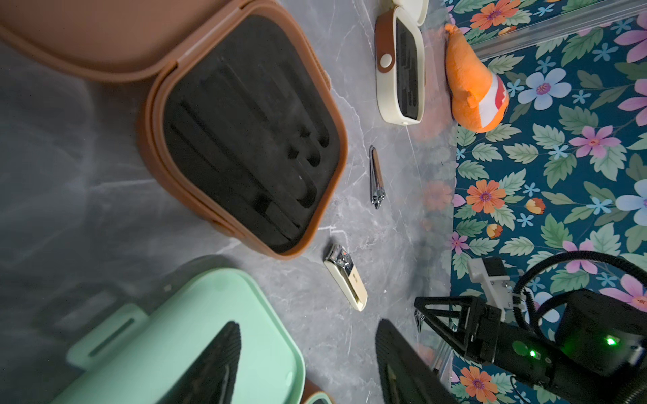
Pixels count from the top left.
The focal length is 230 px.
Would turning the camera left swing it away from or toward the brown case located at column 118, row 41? toward
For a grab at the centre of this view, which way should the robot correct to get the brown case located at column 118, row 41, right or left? left
